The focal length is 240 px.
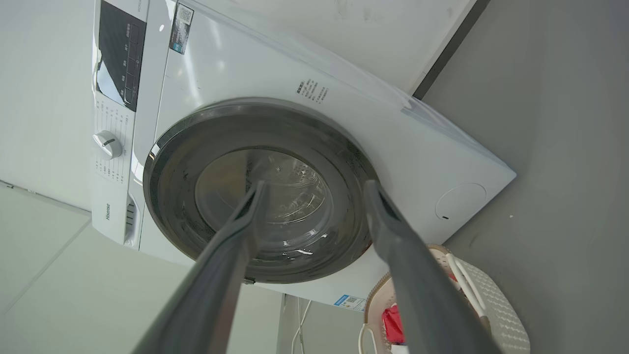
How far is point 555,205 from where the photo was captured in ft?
1.458

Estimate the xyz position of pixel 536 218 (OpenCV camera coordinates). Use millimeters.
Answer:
(445, 93, 466)

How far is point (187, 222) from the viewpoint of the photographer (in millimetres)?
547

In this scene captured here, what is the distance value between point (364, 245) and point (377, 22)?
789 millimetres

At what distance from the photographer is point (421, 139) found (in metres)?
0.453

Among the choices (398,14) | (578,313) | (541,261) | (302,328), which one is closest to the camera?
(578,313)

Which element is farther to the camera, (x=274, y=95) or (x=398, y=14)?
(x=398, y=14)

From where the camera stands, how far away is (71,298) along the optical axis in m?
0.888

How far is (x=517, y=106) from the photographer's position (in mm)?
594

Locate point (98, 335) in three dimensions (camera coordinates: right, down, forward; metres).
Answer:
(-0.808, 0.613, 0.854)

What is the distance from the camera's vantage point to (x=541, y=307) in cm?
40.4

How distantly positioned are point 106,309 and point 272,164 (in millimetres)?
1022

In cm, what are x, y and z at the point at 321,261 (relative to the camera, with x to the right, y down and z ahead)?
(1.8, 22.1, 59.6)

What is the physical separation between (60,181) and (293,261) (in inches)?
51.05

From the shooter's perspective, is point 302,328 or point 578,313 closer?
point 578,313

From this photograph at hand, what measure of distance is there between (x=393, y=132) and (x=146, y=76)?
0.437 metres

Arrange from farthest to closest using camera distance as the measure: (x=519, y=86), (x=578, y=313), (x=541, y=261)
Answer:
(x=519, y=86), (x=541, y=261), (x=578, y=313)

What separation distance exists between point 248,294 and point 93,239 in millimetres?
816

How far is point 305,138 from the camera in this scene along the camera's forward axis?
15.89 inches

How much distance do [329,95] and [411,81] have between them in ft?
2.356

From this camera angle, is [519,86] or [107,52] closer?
[107,52]

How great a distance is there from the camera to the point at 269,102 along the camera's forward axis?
0.385 meters

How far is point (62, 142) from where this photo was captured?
1010mm
